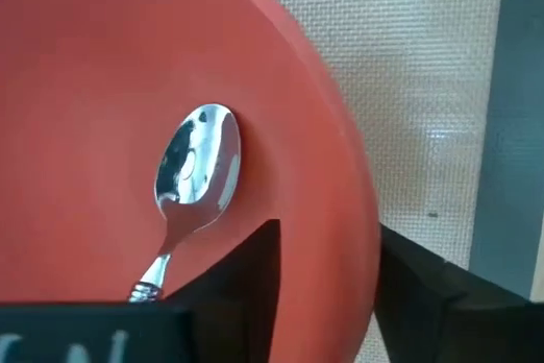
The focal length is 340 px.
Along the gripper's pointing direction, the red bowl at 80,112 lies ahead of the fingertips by 4.3 cm.
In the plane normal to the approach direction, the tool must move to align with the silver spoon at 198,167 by 4.6 cm left and 1.6 cm up.
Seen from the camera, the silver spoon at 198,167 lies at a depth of 12.7 cm.
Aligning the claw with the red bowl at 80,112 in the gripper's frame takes 9.8 cm left and 3.4 cm up.
